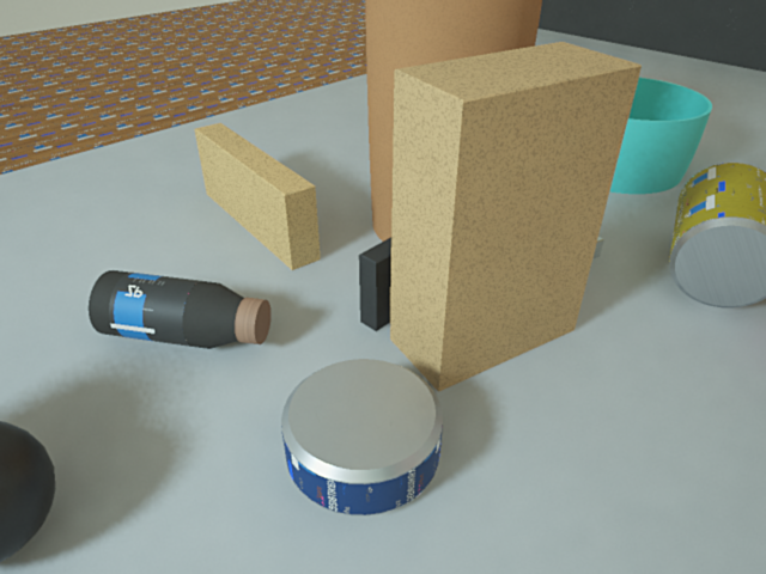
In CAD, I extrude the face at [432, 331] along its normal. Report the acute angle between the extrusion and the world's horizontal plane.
0°.
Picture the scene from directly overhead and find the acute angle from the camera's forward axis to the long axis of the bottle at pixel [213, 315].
79°.
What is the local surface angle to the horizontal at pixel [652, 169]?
84°.
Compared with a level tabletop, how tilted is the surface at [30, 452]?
63°.
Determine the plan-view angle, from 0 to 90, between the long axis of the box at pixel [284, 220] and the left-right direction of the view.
53°.
